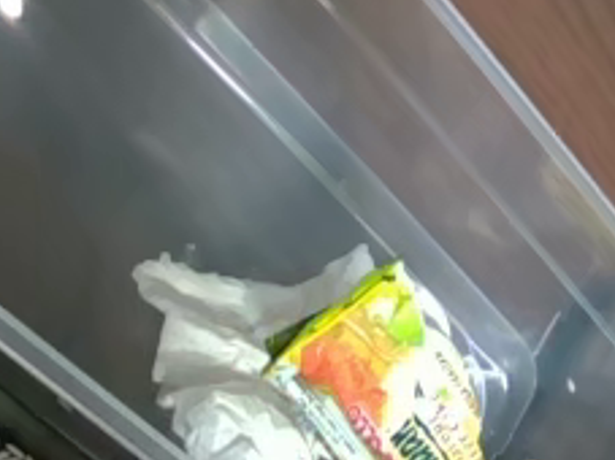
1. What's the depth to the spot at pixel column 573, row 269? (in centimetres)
28.5
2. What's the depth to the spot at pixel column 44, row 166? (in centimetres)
27.0
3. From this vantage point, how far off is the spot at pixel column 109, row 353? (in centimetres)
27.7
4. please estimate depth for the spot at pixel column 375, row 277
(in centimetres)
26.1
